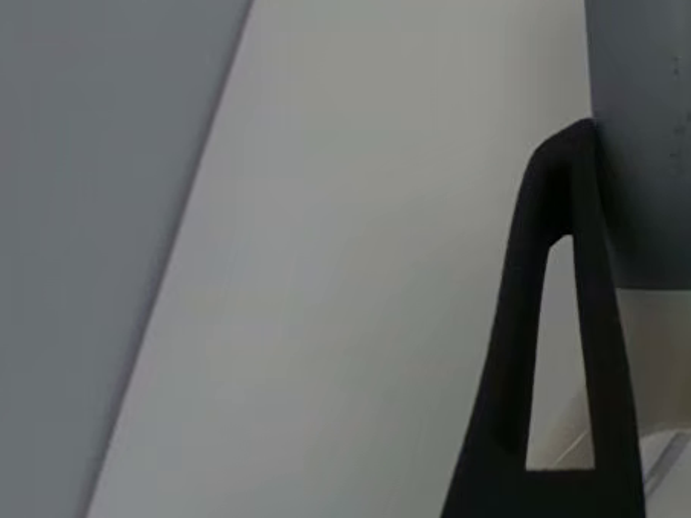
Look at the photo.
**Question:** What's the camera's distance to point (484, 38)?
Options: 29.3 centimeters | 57.2 centimeters
**Answer:** 29.3 centimeters

**Question:** Tell me if point (478, 281) is farther away than point (203, 273).
Options: Yes | No
**Answer:** No

**Question:** Relative to the camera, is point (525, 29) nearer than point (278, 69)?
Options: No | Yes
**Answer:** Yes

**Question:** Give the depth of point (209, 282) relative to the camera.
Options: 5.0 centimeters | 19.3 centimeters | 9.8 centimeters | 38.0 centimeters
**Answer:** 38.0 centimeters

**Question:** What's the distance from my viewpoint to point (209, 479)?
Options: 335.5 centimeters | 39.2 centimeters | 164.0 centimeters | 80.2 centimeters
**Answer:** 39.2 centimeters

**Question:** Point (209, 282) from point (209, 479), distance?
Options: 10.4 centimeters | 5.2 centimeters | 7.3 centimeters
**Answer:** 7.3 centimeters

